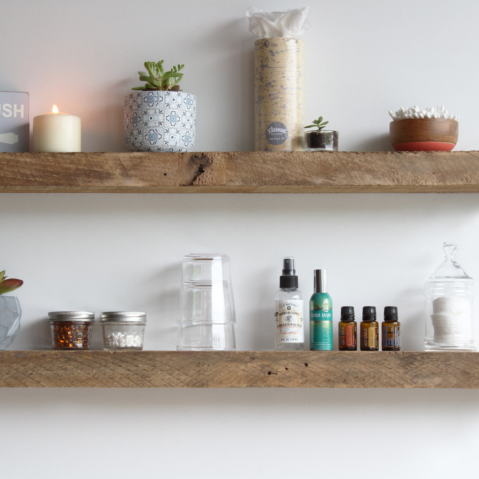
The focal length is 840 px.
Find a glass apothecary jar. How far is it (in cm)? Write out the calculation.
Pixel: (449, 307)
Edge pixels: (449, 243), (449, 350)
Apparent size = 350 - 243 = 107 px
Physical size ~ 17.0 cm
Depth = focal length * physical size / apparent size = 840 * 17.0 / 107 = 133.5 cm
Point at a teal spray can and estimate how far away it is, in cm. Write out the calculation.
Pixel: (320, 314)
Edge pixels: (320, 269), (320, 350)
Apparent size = 350 - 269 = 81 px
Physical size ~ 12.6 cm
Depth = focal length * physical size / apparent size = 840 * 12.6 / 81 = 130.7 cm
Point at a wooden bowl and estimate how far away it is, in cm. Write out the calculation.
Pixel: (424, 134)
Edge pixels: (389, 135), (458, 134)
Apparent size = sqrt((458 - 389)**2 + (135 - 134)**2) = 69 px
Physical size ~ 10.8 cm
Depth = focal length * physical size / apparent size = 840 * 10.8 / 69 = 131.5 cm
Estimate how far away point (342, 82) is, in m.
1.40
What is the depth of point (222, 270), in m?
1.36
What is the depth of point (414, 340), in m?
1.36
